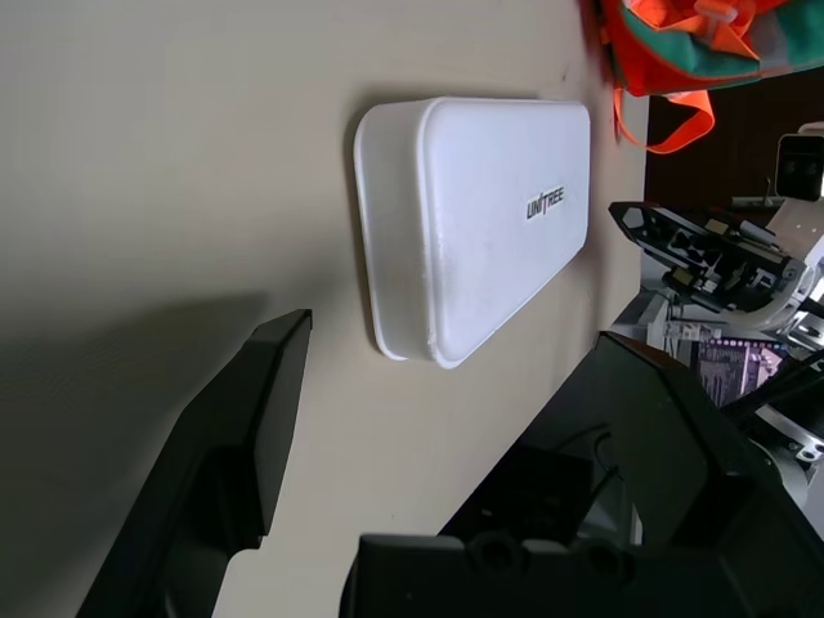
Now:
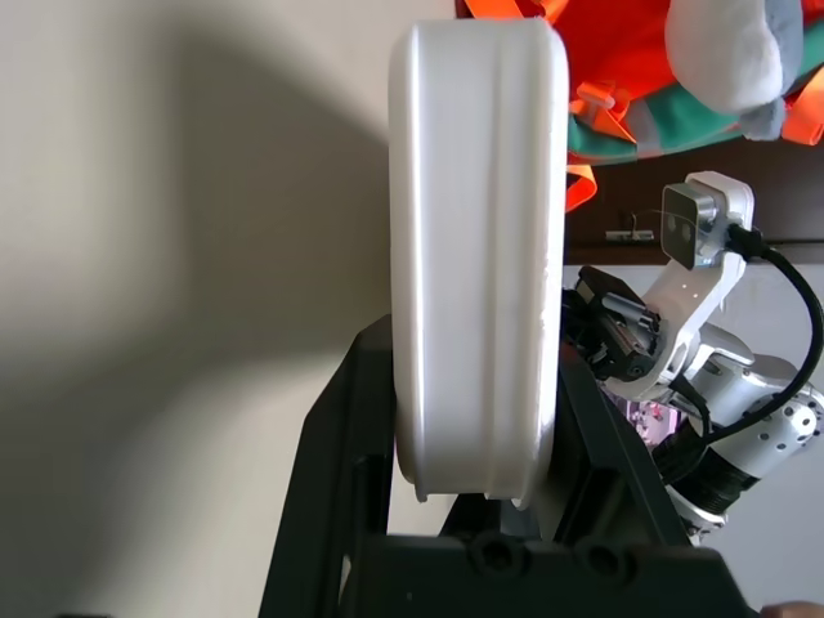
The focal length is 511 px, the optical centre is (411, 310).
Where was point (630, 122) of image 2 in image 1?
[754, 37]
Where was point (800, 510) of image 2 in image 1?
out of view
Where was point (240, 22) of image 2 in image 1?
out of view
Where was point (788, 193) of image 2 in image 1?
out of view
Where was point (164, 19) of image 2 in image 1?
out of view
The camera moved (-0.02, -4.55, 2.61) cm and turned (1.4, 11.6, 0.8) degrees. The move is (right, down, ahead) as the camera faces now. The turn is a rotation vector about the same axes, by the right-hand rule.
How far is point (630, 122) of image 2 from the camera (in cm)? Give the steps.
Match in image 1: (754, 37)
Lens distortion: small
With the camera's turn undone = (754, 37) rotated by (-1.4, -11.6, -0.8) degrees = (614, 76)
Disparity in y = 76 − 122 = -46 px
Pixels from centre = 76 − 310 = -234 px
Depth = (focal length × move down − pixels from centre × move ahead) ÷ disparity = (511 × (-4.55) − (-234) × 2.61) ÷ (-46) = (-2325.05 − (-610.74)) ÷ (-46) = -1714.31 ÷ (-46) = 37.3 cm
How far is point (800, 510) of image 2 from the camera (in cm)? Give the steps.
Match in image 1: out of view, so can't triangulate
Depth by eye ≈ 139.1 cm
